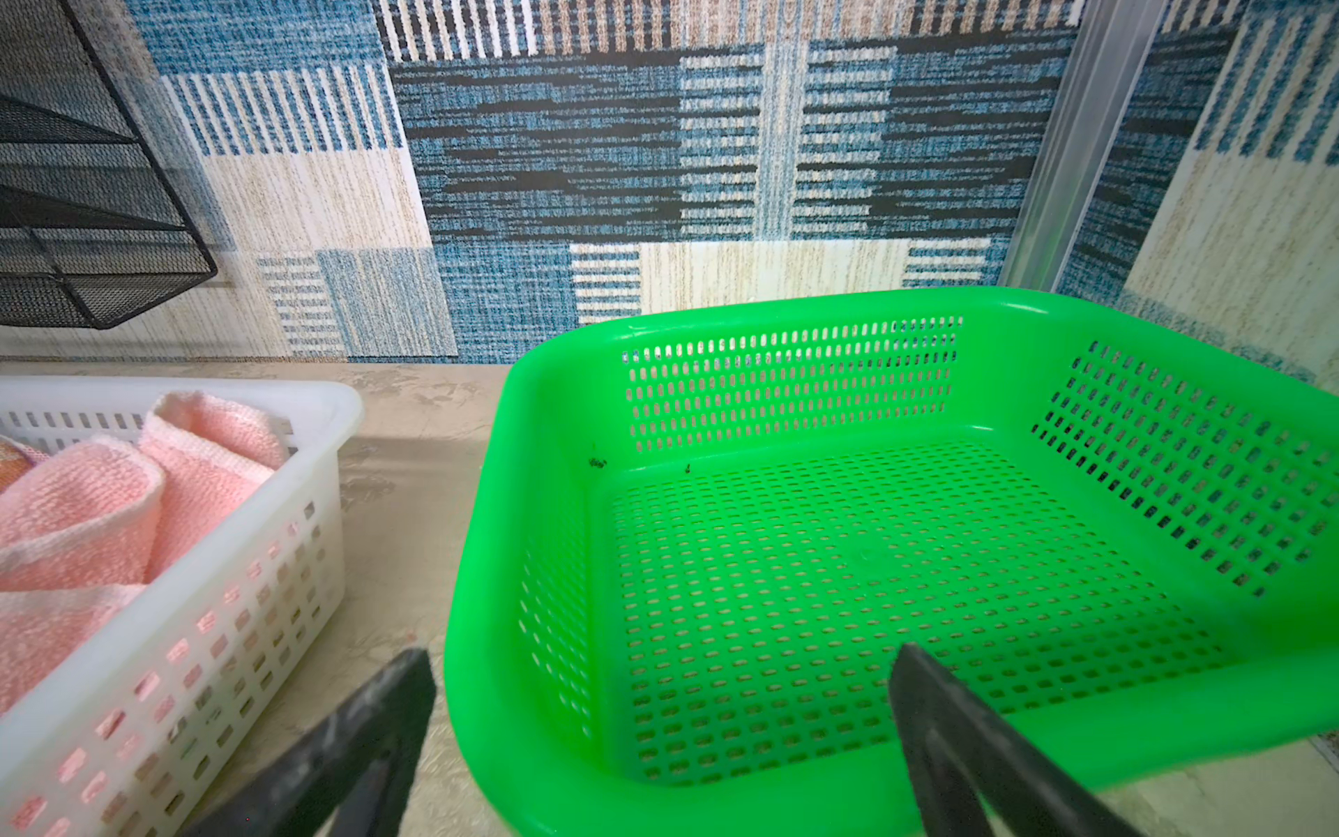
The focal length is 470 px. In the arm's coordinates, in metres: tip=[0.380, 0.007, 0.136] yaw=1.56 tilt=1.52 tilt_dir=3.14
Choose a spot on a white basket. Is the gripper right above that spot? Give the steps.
White basket: at (118, 742)
Spot straight below the gripper: (662, 772)
Offset right in the image ≈ -0.166 m
Offset up in the image ≈ 0.022 m
Image right, in the arm's axes = (cos(yaw), sin(yaw)) = (cos(1.56), sin(1.56)) = (0.011, 1.000)
Image up, in the arm's axes = (-sin(yaw), cos(yaw)) = (-1.000, 0.011)
Move = offset right × image right + offset up × image up = -0.166 × (0.011, 1.000) + 0.022 × (-1.000, 0.011) = (-0.024, -0.166) m
New position = tip + move = (0.380, 0.007) + (-0.024, -0.166) = (0.356, -0.159) m
Distance to move = √((-0.024)² + (-0.166)²) = 0.168 m
Lined up (within 0.02 m)? 0.168 ≥ 0.02, so no
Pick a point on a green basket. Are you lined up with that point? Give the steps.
Green basket: at (992, 475)
Spot straight below the gripper: (662, 772)
Offset right in the image ≈ 0.219 m
Offset up in the image ≈ 0.194 m
Image right, in the arm's axes = (cos(yaw), sin(yaw)) = (cos(1.56), sin(1.56)) = (0.011, 1.000)
Image up, in the arm's axes = (-sin(yaw), cos(yaw)) = (-1.000, 0.011)
Move = offset right × image right + offset up × image up = 0.219 × (0.011, 1.000) + 0.194 × (-1.000, 0.011) = (-0.192, 0.221) m
New position = tip + move = (0.380, 0.007) + (-0.192, 0.221) = (0.188, 0.228) m
Distance to move = √((-0.192)² + 0.221²) = 0.293 m
Lined up (within 0.02 m)? 0.293 ≥ 0.02, so no
